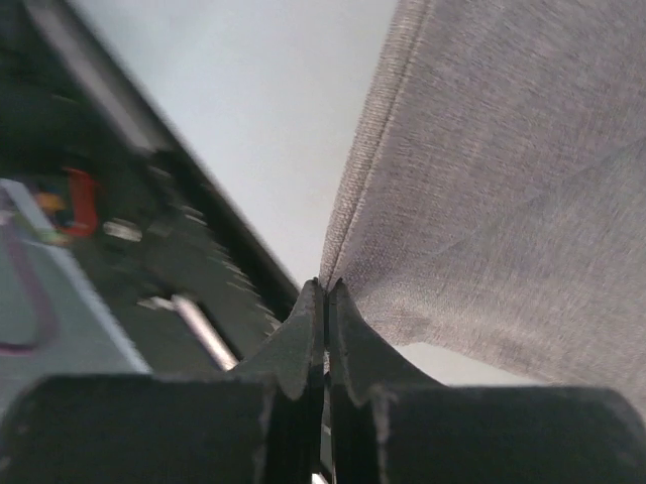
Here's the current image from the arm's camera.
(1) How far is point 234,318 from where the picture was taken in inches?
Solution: 11.3
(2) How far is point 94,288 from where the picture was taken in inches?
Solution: 13.1
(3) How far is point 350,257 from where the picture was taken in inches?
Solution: 6.0
